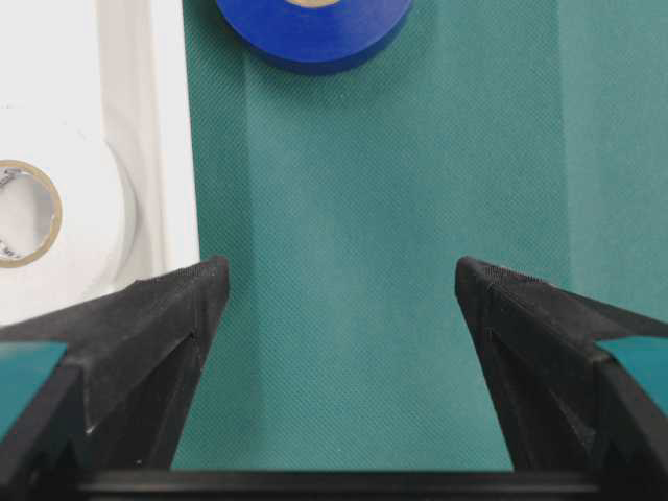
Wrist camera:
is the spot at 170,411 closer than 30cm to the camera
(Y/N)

Y

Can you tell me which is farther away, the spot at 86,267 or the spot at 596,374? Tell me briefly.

The spot at 86,267 lies farther out.

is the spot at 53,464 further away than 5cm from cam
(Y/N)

Y

